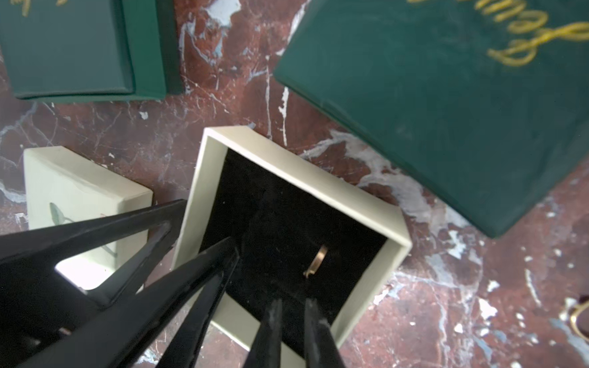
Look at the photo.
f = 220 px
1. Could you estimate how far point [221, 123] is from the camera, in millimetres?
124 millimetres
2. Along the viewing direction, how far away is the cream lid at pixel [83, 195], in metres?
0.138 metres
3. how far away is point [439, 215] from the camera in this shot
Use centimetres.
10.2 centimetres
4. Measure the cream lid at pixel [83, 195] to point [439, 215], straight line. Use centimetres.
20.0 centimetres
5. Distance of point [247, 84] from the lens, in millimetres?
115 millimetres
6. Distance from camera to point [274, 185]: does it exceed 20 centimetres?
no
